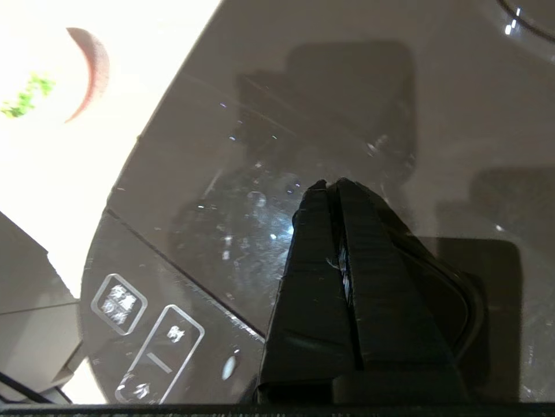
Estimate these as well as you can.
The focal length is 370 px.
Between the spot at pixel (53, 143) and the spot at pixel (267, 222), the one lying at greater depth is the spot at pixel (53, 143).
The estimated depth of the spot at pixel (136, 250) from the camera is 16 cm.
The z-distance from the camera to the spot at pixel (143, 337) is 15 cm.
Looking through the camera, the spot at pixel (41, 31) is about 39 cm away.
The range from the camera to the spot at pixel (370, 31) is 14 cm.
